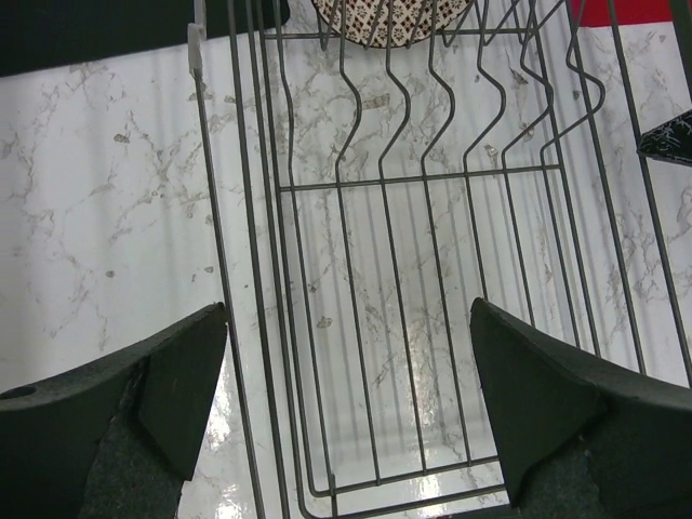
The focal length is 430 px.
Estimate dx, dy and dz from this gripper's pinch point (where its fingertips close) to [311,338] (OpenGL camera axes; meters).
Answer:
(-0.026, -0.034, -0.141)

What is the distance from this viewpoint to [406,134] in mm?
318

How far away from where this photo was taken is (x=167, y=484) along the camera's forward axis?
10.2 centimetres

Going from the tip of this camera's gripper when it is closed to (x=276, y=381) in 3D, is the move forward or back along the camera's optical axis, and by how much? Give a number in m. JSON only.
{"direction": "forward", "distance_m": 0.135}

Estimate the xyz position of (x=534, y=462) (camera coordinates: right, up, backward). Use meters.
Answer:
(0.042, -0.047, -0.097)

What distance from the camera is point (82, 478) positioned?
0.07m

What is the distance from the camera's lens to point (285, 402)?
11.15 inches

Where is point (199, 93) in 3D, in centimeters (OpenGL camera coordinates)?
(-10.2, 11.3, -28.3)

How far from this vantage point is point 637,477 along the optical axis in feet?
0.21

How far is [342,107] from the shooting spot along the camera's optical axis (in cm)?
31.5

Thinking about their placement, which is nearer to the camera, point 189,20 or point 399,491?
point 399,491

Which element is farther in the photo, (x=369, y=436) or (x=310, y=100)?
(x=310, y=100)

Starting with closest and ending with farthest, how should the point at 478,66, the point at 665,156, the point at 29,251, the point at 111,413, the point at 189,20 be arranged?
the point at 111,413, the point at 665,156, the point at 29,251, the point at 189,20, the point at 478,66

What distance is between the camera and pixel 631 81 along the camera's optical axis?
350 mm

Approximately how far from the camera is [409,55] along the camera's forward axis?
1.073 ft

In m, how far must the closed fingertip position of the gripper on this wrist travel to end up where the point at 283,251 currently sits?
0.15

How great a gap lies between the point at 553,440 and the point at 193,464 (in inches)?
3.72

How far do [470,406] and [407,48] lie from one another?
0.865 feet

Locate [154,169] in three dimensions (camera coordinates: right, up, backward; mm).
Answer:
(-137, 64, -291)

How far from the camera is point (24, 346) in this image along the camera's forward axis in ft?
0.88

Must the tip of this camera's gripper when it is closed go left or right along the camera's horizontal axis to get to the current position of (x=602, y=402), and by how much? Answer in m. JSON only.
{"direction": "right", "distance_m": 0.044}

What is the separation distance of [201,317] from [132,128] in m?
0.23

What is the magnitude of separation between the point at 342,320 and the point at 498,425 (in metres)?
0.18

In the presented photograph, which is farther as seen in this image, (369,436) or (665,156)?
(369,436)

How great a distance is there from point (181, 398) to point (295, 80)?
0.866ft

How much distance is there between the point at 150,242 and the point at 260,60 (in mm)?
154

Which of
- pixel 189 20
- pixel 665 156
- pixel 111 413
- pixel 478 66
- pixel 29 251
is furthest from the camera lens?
pixel 478 66
